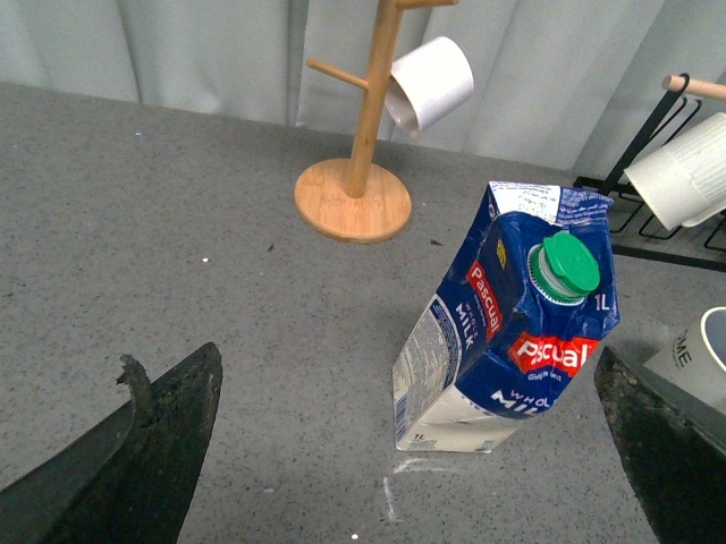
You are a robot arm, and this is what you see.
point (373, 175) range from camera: 52.8 centimetres.
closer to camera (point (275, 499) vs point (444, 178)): Point (275, 499).
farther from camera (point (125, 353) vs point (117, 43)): Point (117, 43).
